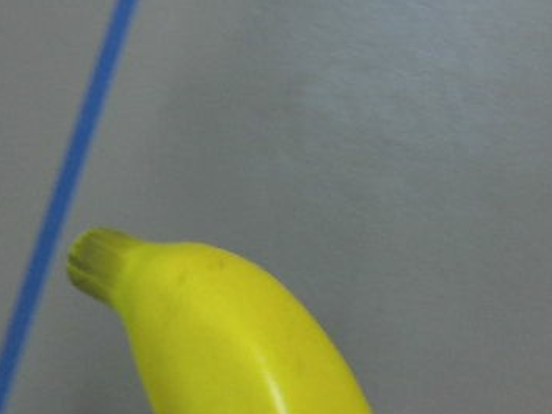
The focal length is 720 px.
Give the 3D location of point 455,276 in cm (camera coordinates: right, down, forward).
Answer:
(8.1, 3.1, 33.2)

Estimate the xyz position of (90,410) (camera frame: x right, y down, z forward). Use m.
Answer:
(-0.083, 0.091, 0.322)

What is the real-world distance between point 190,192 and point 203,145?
0.023m

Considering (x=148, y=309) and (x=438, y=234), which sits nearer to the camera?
(x=148, y=309)

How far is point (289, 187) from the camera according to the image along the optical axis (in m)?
0.339

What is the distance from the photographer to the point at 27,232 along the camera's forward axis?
33.6 cm

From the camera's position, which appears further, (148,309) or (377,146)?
(377,146)

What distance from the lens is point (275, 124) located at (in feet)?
1.130

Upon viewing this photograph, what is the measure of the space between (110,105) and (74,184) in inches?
1.64

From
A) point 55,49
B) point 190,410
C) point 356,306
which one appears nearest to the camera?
point 190,410

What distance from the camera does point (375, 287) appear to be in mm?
331

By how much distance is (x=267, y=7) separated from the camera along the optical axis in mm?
355

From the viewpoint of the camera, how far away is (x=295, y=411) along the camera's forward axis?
129 mm

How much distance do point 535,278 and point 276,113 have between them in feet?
0.459

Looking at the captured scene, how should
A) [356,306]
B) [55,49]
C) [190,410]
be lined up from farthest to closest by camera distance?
[55,49], [356,306], [190,410]

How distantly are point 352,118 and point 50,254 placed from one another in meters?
0.155

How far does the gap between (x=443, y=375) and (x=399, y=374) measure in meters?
0.019

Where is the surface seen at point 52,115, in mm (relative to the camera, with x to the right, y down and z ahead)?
(-108, -45, 346)

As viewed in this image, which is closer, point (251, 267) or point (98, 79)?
point (251, 267)

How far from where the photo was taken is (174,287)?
5.77 inches

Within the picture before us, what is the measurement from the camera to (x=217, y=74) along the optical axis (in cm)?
34.9

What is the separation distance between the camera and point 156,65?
35.0 cm

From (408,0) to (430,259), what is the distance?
127 mm
